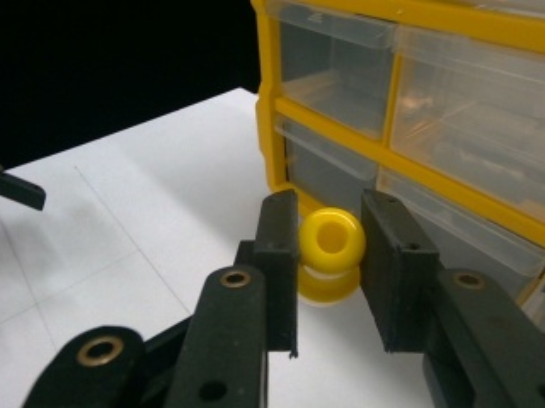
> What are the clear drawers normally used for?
Storing small items
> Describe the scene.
A black gripper holds a small, shiny yellow object with a round hollow in its end. Behind it, a yellow cabinet with clear plastic drawers stands on a white surface marked with thin lines. The background at the upper left is black.
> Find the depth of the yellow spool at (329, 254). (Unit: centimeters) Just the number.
9.3
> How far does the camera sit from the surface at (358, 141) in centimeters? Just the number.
26.9
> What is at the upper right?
It is a yellow-framed storage cabinet with clear drawers.
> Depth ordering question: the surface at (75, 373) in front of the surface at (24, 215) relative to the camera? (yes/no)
yes
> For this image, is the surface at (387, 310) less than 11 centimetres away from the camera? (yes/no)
yes
